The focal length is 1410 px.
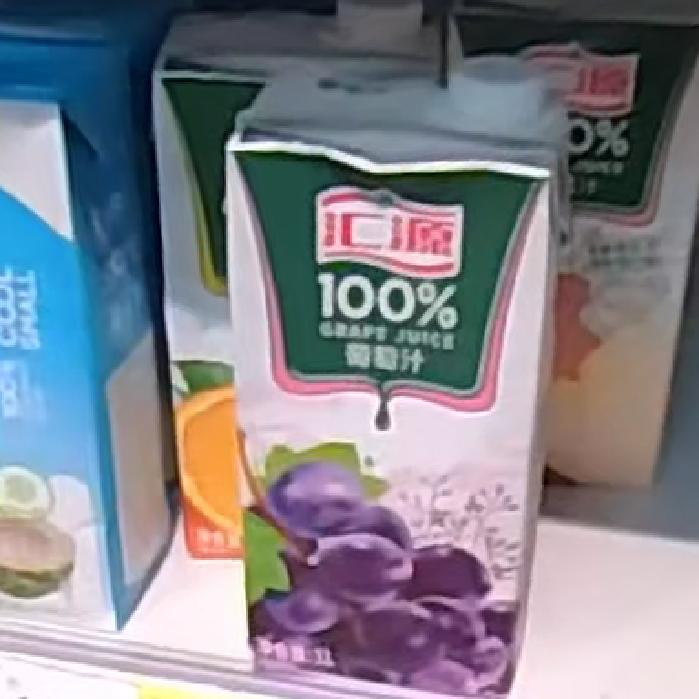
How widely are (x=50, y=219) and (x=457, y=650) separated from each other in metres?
0.190

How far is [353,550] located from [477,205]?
0.124 metres

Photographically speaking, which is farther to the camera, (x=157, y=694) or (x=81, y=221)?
(x=157, y=694)

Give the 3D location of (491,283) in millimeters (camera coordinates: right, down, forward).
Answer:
(41, -19, 405)

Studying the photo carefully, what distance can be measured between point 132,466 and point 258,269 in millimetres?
115

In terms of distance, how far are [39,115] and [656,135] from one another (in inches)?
8.58

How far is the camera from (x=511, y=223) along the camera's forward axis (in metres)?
0.394

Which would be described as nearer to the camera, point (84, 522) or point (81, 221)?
point (81, 221)

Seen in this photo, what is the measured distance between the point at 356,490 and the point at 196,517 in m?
0.110

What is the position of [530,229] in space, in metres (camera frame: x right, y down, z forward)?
(0.050, -0.033, 0.390)

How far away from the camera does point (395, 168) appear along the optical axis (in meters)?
0.391

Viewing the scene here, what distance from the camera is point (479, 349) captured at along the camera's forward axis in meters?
0.414

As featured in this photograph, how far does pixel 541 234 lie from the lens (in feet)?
1.282

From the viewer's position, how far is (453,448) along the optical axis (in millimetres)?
430

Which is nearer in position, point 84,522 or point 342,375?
point 342,375

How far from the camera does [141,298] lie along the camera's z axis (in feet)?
1.580

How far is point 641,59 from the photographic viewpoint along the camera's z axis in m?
0.492

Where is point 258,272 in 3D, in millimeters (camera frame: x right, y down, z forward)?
(-26, -22, 412)

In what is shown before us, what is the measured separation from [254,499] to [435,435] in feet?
0.209

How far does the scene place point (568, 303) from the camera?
0.546 m

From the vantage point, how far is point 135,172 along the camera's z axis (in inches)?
18.64
